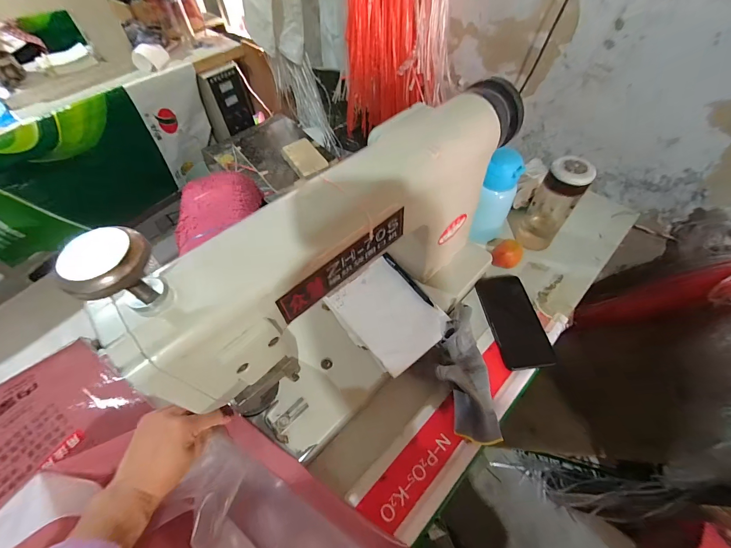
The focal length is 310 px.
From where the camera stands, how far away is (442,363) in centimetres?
47.2

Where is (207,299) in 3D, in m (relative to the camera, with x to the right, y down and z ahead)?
(-0.122, 0.020, 0.239)

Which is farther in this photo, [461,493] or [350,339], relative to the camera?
[461,493]

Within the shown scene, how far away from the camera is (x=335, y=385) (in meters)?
0.431

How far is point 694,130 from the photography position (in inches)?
23.14

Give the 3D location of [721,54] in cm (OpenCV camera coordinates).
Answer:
(61.0, -37.8, 53.1)

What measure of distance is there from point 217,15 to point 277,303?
1.828 meters

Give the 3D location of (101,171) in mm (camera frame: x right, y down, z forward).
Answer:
(-1047, -405, 1225)

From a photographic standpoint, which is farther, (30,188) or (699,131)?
(30,188)

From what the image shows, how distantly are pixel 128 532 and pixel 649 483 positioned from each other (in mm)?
847

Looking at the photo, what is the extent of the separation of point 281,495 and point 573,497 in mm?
842

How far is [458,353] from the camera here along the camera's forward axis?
1.521 feet

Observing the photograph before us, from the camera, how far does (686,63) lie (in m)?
0.586

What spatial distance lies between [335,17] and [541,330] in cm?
109.4

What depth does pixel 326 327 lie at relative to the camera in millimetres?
481

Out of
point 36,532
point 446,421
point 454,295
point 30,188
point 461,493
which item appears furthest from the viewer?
point 30,188

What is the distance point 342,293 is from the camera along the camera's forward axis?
1.653 ft

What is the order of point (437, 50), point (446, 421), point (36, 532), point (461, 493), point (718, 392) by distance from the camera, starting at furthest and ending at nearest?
1. point (461, 493)
2. point (437, 50)
3. point (718, 392)
4. point (446, 421)
5. point (36, 532)

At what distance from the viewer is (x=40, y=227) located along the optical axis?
117.3 centimetres

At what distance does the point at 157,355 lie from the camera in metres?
0.219

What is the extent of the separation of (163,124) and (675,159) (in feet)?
5.277

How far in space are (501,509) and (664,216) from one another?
90.9 cm
